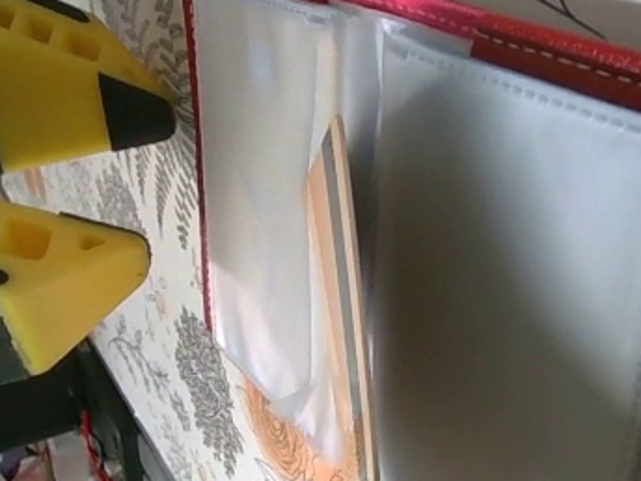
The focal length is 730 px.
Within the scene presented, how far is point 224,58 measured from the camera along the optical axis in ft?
0.53

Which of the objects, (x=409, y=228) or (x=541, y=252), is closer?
(x=541, y=252)

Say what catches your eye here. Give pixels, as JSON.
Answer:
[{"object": "card", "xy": [349, 316]}]

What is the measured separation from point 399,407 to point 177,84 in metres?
0.13

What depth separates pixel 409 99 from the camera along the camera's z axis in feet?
0.37

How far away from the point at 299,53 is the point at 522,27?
0.05 meters

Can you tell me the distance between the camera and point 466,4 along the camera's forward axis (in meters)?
0.11

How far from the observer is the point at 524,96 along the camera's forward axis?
9.1 centimetres

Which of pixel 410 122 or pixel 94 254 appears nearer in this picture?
pixel 410 122

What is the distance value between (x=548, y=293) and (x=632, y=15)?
0.114ft

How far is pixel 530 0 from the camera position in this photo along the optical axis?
0.316 feet

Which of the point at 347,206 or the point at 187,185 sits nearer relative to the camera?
the point at 347,206

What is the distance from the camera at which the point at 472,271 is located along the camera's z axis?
0.11 meters

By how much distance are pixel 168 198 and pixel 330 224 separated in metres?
0.13

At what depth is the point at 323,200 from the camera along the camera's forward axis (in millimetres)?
130

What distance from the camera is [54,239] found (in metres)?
0.17

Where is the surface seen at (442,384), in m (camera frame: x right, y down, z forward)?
(0.020, 0.024, 0.118)

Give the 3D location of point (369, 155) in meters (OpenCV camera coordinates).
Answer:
(0.008, -0.014, 0.124)
